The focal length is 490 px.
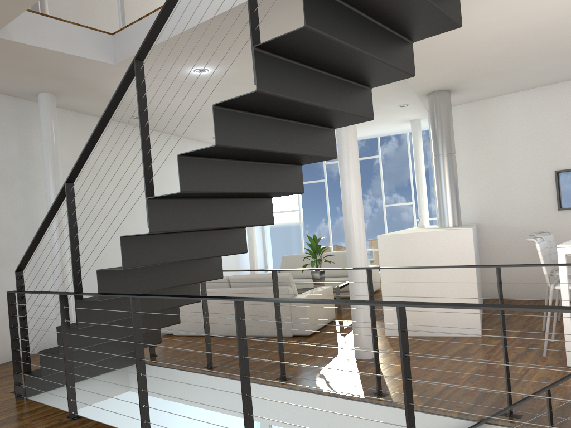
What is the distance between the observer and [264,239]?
9.36m

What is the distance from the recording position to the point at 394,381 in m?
2.95

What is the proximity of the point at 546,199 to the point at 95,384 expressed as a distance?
462 cm

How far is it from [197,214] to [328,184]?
650cm

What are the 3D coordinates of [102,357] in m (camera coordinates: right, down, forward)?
(-1.27, 0.90, 3.42)

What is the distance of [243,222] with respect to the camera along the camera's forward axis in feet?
9.31

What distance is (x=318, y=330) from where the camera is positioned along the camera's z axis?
15.0ft

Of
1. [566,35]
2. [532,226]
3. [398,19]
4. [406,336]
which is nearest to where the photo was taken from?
[406,336]

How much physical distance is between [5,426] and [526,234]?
492 centimetres

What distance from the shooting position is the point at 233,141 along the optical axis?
6.91ft

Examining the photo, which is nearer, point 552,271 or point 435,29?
point 435,29

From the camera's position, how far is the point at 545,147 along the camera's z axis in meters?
5.09

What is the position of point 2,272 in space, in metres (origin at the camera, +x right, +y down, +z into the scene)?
(-2.50, 0.40, 4.37)

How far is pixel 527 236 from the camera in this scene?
524 cm

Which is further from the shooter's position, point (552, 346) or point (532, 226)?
point (532, 226)

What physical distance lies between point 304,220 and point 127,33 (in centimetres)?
564

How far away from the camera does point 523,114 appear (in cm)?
520

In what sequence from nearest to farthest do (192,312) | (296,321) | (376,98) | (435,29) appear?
(435,29) → (296,321) → (192,312) → (376,98)

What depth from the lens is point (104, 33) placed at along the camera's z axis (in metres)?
3.95

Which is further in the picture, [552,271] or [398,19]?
[552,271]

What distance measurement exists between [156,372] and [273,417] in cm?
119

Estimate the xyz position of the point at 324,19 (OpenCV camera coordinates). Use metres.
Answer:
(0.14, -0.76, 1.82)

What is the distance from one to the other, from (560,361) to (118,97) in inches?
118
